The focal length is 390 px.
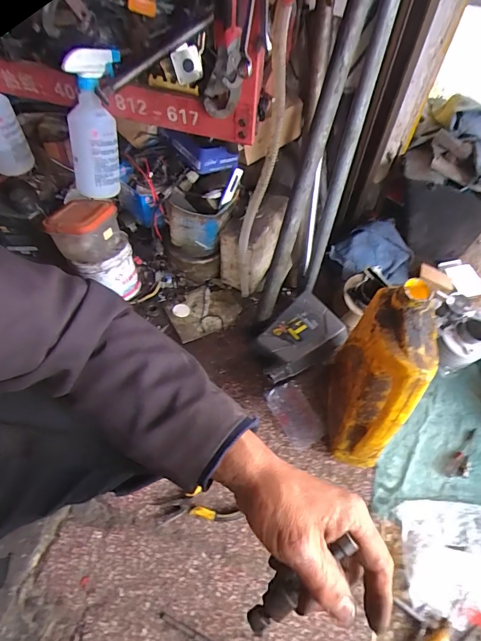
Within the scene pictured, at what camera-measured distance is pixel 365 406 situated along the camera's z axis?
60.4 cm

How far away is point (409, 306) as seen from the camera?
0.570 meters

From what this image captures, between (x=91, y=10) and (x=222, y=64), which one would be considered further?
(x=91, y=10)

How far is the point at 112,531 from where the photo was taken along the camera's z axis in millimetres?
655

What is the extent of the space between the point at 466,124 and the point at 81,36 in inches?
31.02

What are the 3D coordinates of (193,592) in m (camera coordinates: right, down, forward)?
(-0.073, 0.428, 0.611)

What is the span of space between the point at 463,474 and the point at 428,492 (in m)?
0.075

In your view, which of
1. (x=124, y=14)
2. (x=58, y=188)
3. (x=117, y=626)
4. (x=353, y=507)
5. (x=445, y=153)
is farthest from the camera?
(x=58, y=188)

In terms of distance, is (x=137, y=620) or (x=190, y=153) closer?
(x=137, y=620)

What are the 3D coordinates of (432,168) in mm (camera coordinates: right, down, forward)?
(421, -332, 852)

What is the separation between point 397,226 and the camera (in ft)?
3.148

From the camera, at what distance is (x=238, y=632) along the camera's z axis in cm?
58.7

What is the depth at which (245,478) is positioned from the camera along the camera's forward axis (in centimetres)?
28.9

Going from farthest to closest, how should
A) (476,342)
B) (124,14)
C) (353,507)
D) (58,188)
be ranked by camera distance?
(58,188) > (476,342) > (124,14) > (353,507)

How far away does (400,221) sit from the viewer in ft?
3.154

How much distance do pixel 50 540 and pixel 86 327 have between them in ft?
1.670

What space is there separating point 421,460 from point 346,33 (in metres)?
0.723

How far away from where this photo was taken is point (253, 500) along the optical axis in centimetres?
28.1

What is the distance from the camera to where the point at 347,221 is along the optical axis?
105.2 centimetres

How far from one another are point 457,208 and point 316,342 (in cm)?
46.4

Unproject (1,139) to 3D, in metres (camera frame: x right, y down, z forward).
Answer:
(-0.427, -0.324, 0.696)

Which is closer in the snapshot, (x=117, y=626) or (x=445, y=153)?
(x=117, y=626)

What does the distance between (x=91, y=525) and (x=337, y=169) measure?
771 mm
